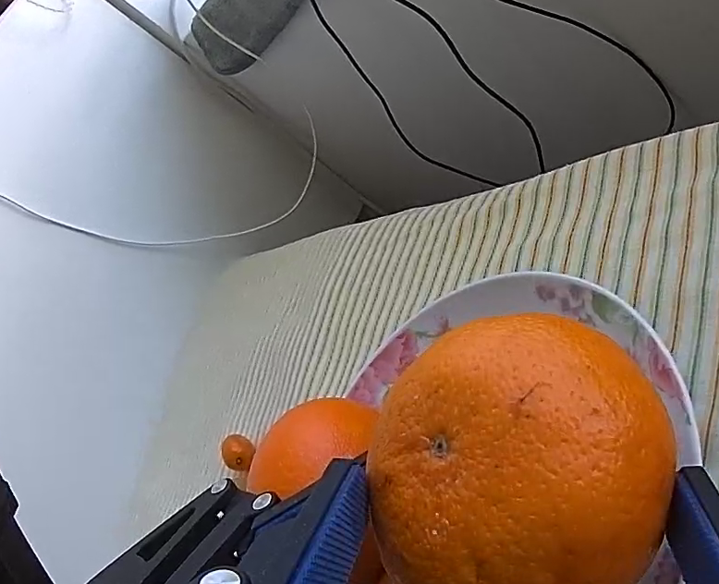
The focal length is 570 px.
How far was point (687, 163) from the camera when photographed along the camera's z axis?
0.203 meters

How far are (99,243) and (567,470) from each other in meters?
0.549

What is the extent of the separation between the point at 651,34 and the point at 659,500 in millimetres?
357

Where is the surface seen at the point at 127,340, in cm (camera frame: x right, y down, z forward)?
(-24.2, 4.5, 54.8)

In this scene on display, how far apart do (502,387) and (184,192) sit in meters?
0.555

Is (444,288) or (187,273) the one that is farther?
(187,273)

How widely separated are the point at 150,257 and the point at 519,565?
0.548 meters

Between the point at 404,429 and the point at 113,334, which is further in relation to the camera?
the point at 113,334

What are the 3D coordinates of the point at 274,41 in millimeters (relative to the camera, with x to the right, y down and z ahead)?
(-90, -231, 493)

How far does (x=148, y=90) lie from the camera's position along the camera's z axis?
22.41 inches

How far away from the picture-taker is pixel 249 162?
0.636m

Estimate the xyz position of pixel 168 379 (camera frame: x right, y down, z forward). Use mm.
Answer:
(-204, 86, 569)

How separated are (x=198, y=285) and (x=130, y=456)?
191 millimetres

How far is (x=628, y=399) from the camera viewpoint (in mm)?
94

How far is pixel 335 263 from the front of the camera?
39.3cm

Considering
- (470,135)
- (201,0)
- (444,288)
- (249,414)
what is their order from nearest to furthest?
1. (444,288)
2. (249,414)
3. (470,135)
4. (201,0)

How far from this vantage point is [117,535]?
515 mm

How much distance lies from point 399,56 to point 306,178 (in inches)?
10.42

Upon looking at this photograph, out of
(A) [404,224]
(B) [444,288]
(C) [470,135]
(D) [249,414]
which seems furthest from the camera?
(C) [470,135]

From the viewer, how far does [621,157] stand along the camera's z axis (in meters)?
0.233

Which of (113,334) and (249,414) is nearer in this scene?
(249,414)

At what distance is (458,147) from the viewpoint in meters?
0.508

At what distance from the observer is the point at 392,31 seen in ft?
1.356
